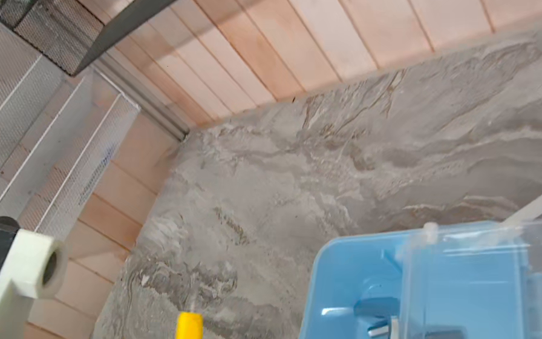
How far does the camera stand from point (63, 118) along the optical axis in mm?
694

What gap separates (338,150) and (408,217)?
146 millimetres

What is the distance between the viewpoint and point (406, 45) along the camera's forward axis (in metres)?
0.550

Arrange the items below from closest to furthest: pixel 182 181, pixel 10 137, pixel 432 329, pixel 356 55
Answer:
pixel 432 329
pixel 356 55
pixel 10 137
pixel 182 181

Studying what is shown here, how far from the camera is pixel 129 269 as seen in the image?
2.343ft

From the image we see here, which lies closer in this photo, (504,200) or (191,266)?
(504,200)

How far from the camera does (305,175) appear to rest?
1.768 ft

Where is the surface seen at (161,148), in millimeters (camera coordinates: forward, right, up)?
(896, -248, 43)

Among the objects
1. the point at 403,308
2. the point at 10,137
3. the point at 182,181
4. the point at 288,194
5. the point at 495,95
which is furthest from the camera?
the point at 182,181

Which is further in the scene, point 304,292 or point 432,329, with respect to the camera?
point 304,292

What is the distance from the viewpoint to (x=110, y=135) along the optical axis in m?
0.707

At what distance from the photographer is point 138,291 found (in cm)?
65.5

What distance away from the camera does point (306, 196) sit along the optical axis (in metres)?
0.516

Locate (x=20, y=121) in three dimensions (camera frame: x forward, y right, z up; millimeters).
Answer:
(645, -413, 73)

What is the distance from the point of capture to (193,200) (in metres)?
0.702

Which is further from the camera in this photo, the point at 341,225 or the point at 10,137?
the point at 10,137

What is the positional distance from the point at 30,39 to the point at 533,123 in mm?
653

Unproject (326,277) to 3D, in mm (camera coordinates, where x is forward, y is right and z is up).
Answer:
(350, 46, -87)

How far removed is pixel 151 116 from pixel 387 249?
67.5cm

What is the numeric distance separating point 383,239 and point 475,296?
82mm

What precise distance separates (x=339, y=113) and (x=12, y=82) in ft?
1.852

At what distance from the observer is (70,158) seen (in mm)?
709

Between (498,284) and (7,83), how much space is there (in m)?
0.759
